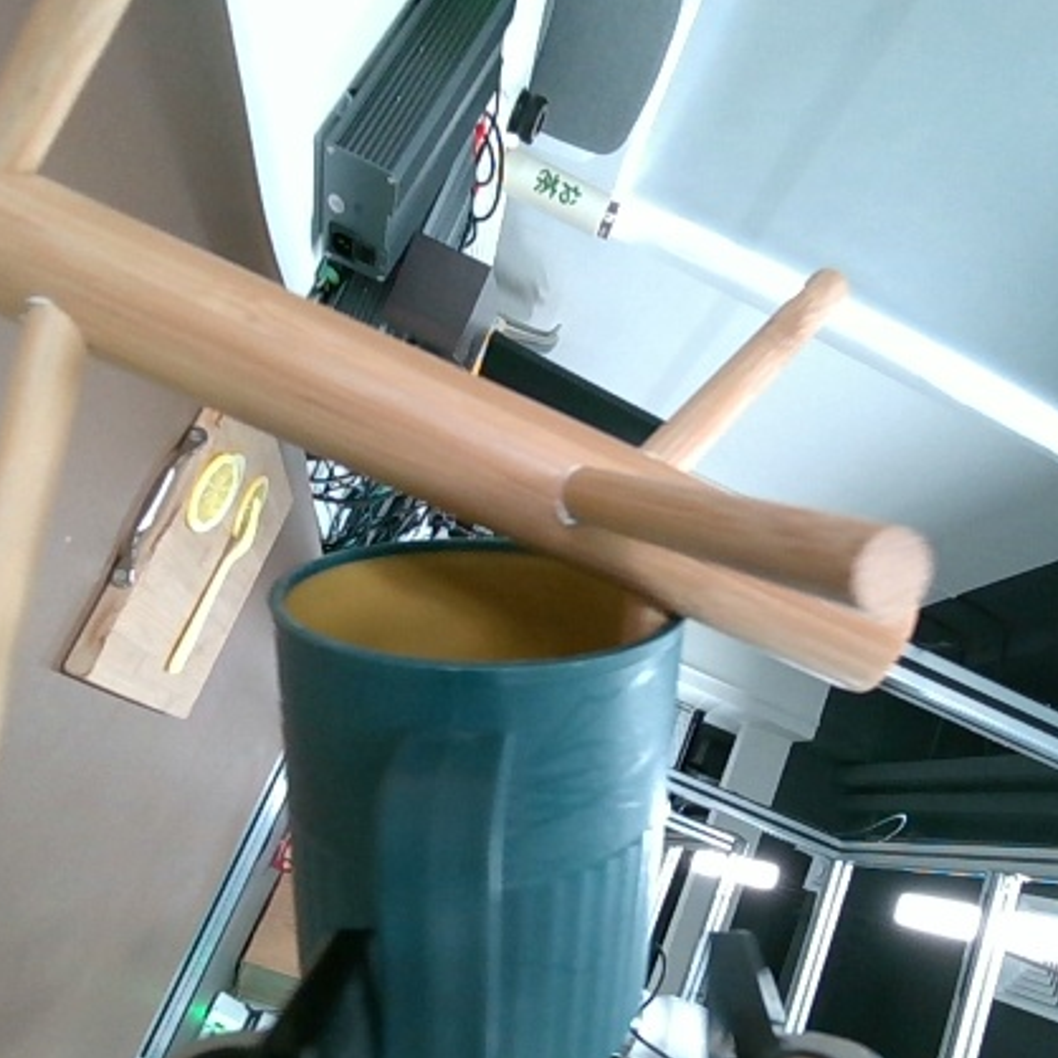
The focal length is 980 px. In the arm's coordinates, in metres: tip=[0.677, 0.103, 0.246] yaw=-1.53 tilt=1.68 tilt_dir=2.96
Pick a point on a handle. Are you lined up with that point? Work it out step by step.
Handle: at (434, 930)
Spot straight below the gripper: (362, 914)
Offset right in the picture ≈ 0.009 m
Offset up in the picture ≈ 0.010 m
Picture right, in the arm's axes = (cos(yaw), sin(yaw)) = (cos(-1.53), sin(-1.53)) = (0.041, -0.999)
Picture up, in the arm's axes = (-sin(yaw), cos(yaw)) = (0.999, 0.041)
Move = offset right × picture right + offset up × picture up = 0.009 × (0.041, -0.999) + 0.010 × (0.999, 0.041) = (0.010, -0.009) m
New position = tip + move = (0.677, 0.103) + (0.010, -0.009) = (0.687, 0.094) m
Distance to move = √(0.010² + (-0.009)²) = 0.013 m
Lined up (within 0.02 m)? 0.013 < 0.02, so yes
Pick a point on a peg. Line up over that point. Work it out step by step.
Peg: at (737, 527)
Spot straight below the gripper: (362, 914)
Offset right in the picture ≈ 0.083 m
Offset up in the picture ≈ 0.001 m
Picture right, in the arm's axes = (cos(yaw), sin(yaw)) = (cos(-1.53), sin(-1.53)) = (0.041, -0.999)
Picture up, in the arm's axes = (-sin(yaw), cos(yaw)) = (0.999, 0.041)
Move = offset right × picture right + offset up × picture up = 0.083 × (0.041, -0.999) + 0.001 × (0.999, 0.041) = (0.004, -0.083) m
New position = tip + move = (0.677, 0.103) + (0.004, -0.083) = (0.681, 0.020) m
Distance to move = √(0.004² + (-0.083)²) = 0.083 m
Lined up before the move (within 0.02 m)? 0.083 ≥ 0.02, so no
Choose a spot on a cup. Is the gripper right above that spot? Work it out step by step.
Cup: at (472, 826)
Spot straight below the gripper: (362, 914)
Offset right in the picture ≈ 0.025 m
Offset up in the picture ≈ 0.004 m
Picture right, in the arm's axes = (cos(yaw), sin(yaw)) = (cos(-1.53), sin(-1.53)) = (0.041, -0.999)
Picture up, in the arm's axes = (-sin(yaw), cos(yaw)) = (0.999, 0.041)
Move = offset right × picture right + offset up × picture up = 0.025 × (0.041, -0.999) + 0.004 × (0.999, 0.041) = (0.005, -0.025) m
New position = tip + move = (0.677, 0.103) + (0.005, -0.025) = (0.682, 0.078) m
Distance to move = √(0.005² + (-0.025)²) = 0.025 m
Lined up (within 0.02 m)? 0.025 ≥ 0.02, so no
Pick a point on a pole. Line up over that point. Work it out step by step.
Pole: at (294, 322)
Spot straight below the gripper: (362, 914)
Offset right in the picture ≈ 0.078 m, ignoring height (the point only appears left of the landing spot because of the viewpoint)
Offset up in the picture ≈ -0.036 m, ignoring height (the point only appears above the landing spot because of the viewpoint)
Picture right, in the arm's axes = (cos(yaw), sin(yaw)) = (cos(-1.53), sin(-1.53)) = (0.041, -0.999)
Picture up, in the arm's axes = (-sin(yaw), cos(yaw)) = (0.999, 0.041)
Move = offset right × picture right + offset up × picture up = 0.078 × (0.041, -0.999) + (-0.036) × (0.999, 0.041) = (-0.033, -0.079) m
New position = tip + move = (0.677, 0.103) + (-0.033, -0.079) = (0.644, 0.024) m
Distance to move = √((-0.033)² + (-0.079)²) = 0.086 m
Lined up before the move (within 0.02 m)? 0.086 ≥ 0.02, so no
